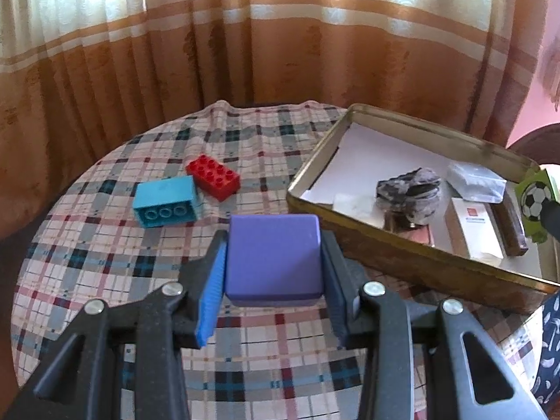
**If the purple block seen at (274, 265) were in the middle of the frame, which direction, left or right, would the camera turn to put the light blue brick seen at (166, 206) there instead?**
left

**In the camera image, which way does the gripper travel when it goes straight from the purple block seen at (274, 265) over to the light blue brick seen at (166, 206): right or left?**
left

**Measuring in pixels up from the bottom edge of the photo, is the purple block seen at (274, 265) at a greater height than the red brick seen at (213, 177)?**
no

